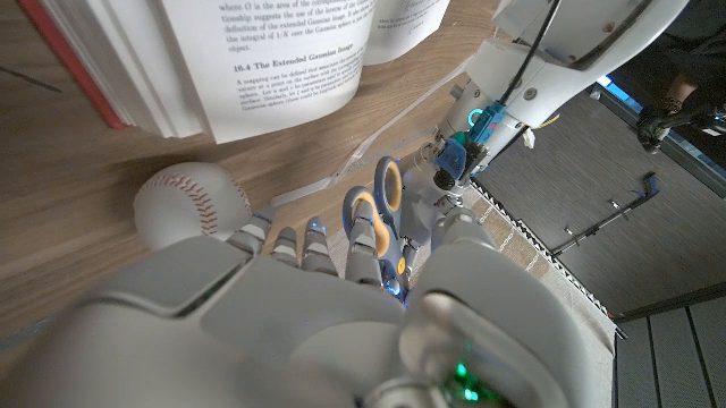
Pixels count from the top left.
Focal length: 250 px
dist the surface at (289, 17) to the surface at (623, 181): 2172mm
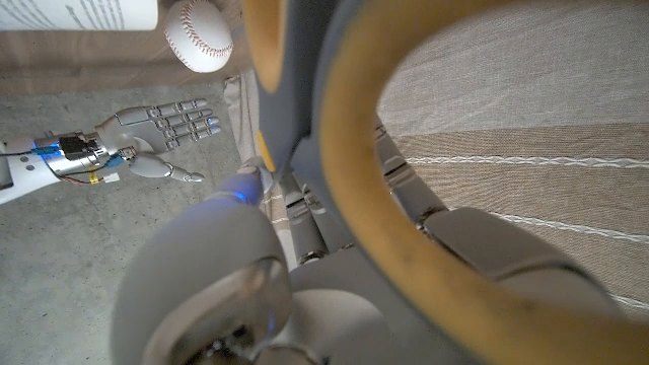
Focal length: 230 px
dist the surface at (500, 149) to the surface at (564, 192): 112mm
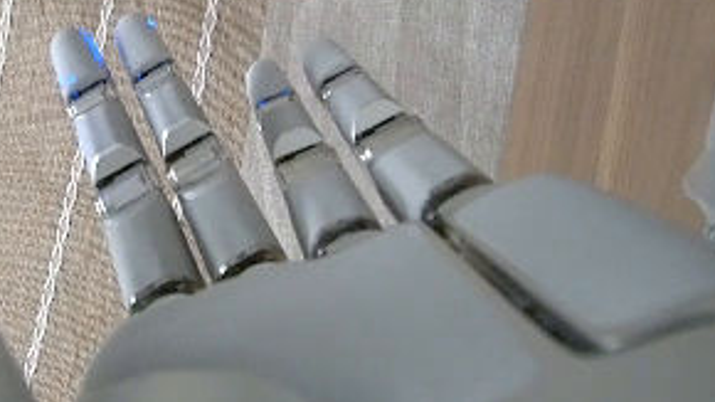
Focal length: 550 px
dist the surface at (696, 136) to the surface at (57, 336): 485mm
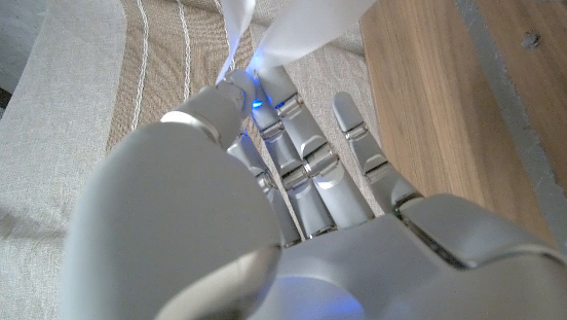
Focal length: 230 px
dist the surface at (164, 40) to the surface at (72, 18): 269mm
